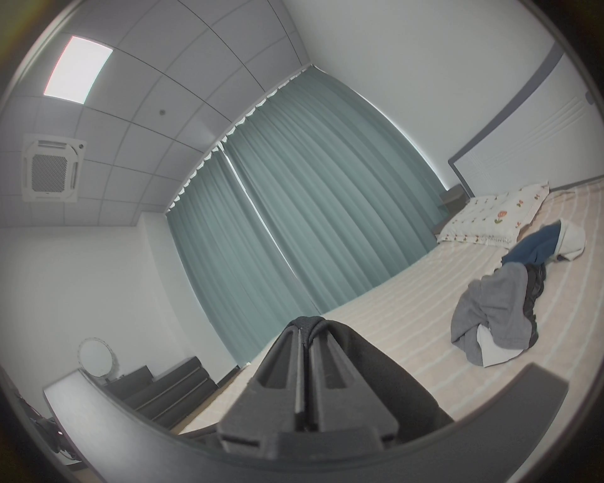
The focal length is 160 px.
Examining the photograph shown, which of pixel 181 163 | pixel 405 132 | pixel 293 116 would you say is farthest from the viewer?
pixel 181 163

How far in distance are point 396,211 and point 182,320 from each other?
285.6 cm

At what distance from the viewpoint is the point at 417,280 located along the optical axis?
29.93 inches

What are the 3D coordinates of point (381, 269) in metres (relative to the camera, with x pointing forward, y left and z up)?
(1.393, -0.731, -0.251)

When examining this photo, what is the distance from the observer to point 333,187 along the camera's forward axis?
150.2 cm

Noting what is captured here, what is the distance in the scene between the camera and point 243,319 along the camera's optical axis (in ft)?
6.25

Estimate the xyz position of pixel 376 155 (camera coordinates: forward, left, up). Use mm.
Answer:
(1364, -715, 830)

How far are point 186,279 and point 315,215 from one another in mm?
2179

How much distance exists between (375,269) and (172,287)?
8.568ft

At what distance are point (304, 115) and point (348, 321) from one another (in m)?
2.03

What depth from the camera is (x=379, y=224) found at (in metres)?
1.39

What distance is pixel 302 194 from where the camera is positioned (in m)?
1.60

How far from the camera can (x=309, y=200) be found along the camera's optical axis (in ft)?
5.19

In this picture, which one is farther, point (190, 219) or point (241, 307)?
point (190, 219)

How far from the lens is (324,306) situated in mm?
1575

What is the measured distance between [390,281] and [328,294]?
67.6cm

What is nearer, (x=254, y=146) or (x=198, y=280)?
(x=254, y=146)

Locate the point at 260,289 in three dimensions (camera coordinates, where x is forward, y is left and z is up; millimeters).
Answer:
(1799, 467, -544)

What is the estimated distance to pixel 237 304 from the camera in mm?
1926

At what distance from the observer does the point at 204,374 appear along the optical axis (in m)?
1.56

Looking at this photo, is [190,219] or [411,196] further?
[190,219]

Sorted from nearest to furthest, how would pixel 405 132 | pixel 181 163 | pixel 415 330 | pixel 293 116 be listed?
pixel 415 330 < pixel 405 132 < pixel 293 116 < pixel 181 163

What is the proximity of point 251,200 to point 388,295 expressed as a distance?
64.13 inches
